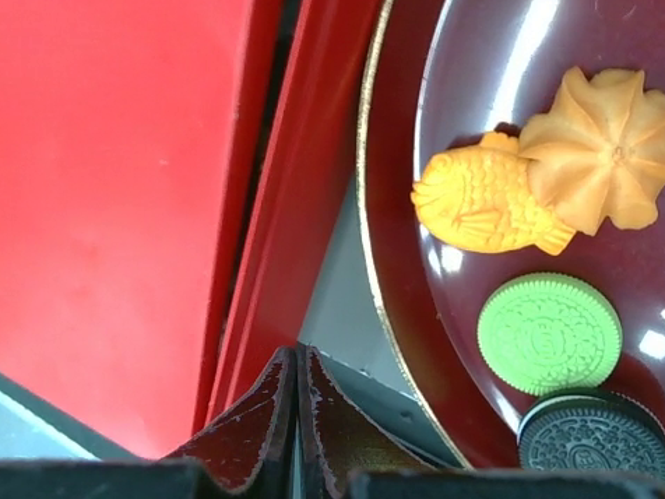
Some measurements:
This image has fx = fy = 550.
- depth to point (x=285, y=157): 13.7 cm
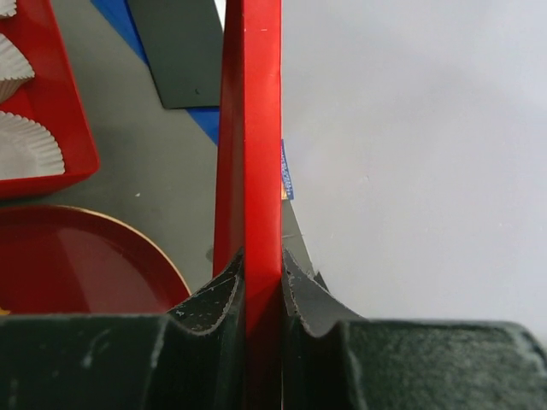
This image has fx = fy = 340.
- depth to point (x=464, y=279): 65.7 cm
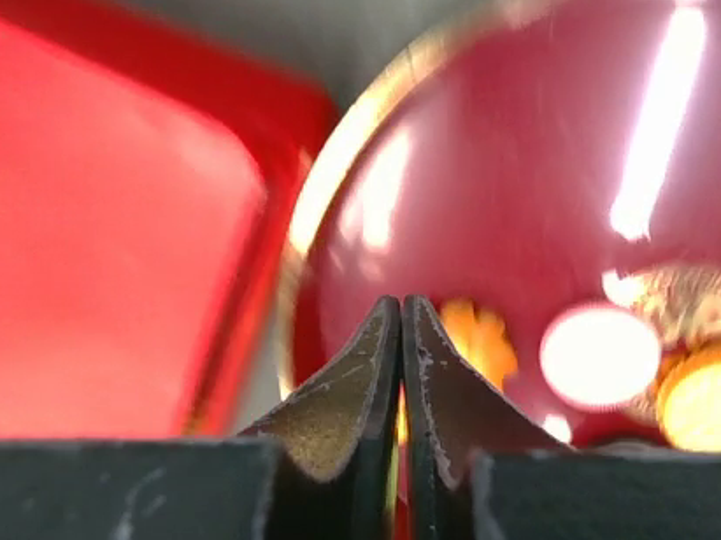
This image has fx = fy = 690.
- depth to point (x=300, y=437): 7.8 cm
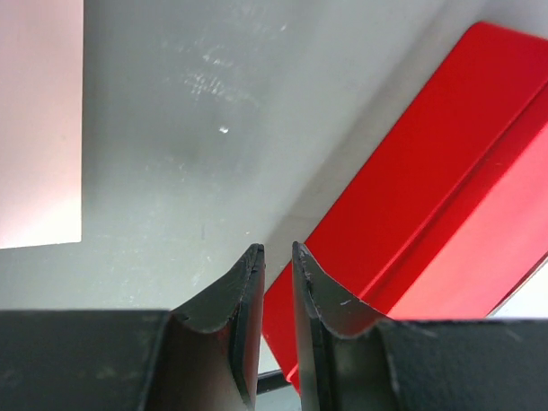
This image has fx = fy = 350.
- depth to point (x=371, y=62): 17.5 cm
